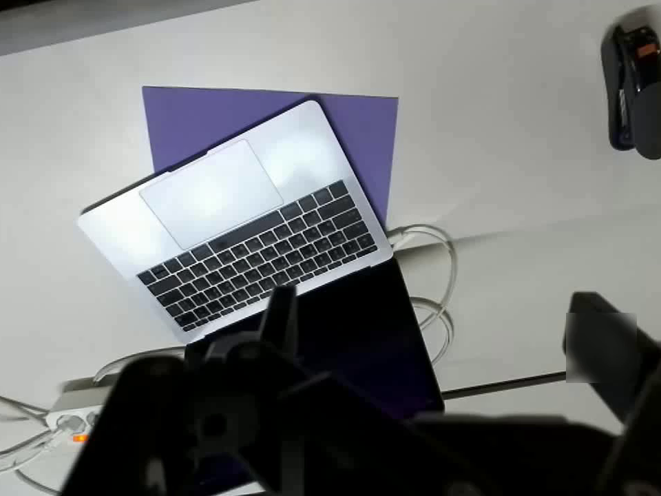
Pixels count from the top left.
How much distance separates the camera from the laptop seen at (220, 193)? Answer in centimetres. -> ~56.2 centimetres
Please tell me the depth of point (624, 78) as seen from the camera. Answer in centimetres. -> ~49.1 centimetres
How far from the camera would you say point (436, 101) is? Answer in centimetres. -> ~52.6 centimetres
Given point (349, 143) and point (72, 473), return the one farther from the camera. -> Point (349, 143)
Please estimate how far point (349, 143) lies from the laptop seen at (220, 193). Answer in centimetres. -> ~15.2 centimetres
